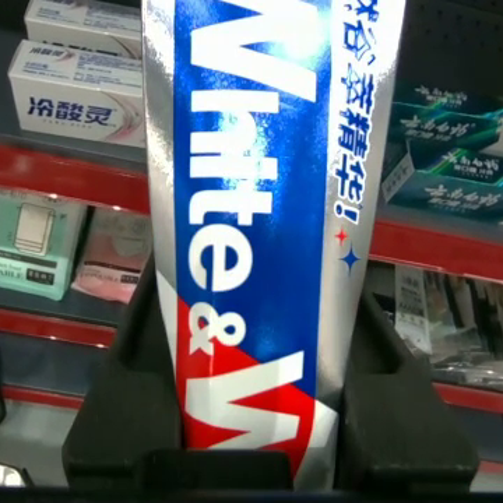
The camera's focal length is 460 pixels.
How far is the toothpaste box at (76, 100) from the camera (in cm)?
36.3
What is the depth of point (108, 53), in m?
0.392
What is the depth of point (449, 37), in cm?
56.6
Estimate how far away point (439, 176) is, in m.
0.385
